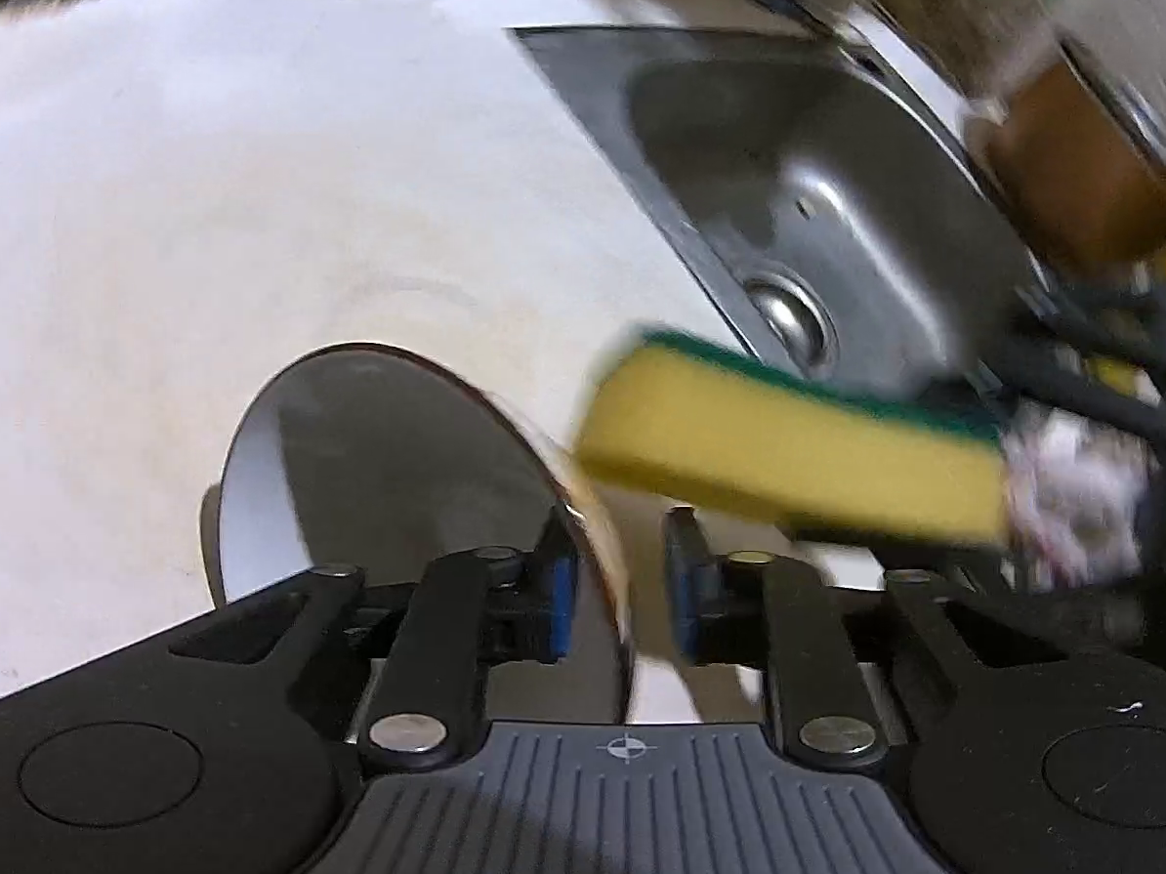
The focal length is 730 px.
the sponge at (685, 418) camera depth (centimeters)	15.5
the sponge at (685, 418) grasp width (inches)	1.3
